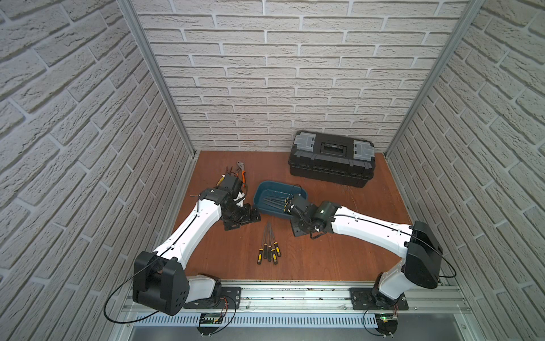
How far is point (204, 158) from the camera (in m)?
1.21
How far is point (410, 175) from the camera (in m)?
1.07
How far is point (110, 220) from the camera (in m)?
0.67
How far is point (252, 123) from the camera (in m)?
1.12
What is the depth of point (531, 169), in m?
0.55
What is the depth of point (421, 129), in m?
0.99
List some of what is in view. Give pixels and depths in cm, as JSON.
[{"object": "file four yellow black handle", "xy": [275, 258], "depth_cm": 83.7}, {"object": "file five yellow black handle", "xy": [278, 251], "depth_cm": 85.6}, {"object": "file two yellow black handle", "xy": [265, 246], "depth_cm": 87.2}, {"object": "file three yellow black handle", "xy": [269, 249], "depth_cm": 86.7}, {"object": "file one yellow black handle", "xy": [259, 261], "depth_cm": 83.1}, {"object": "black plastic toolbox", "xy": [336, 159], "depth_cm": 97.2}]
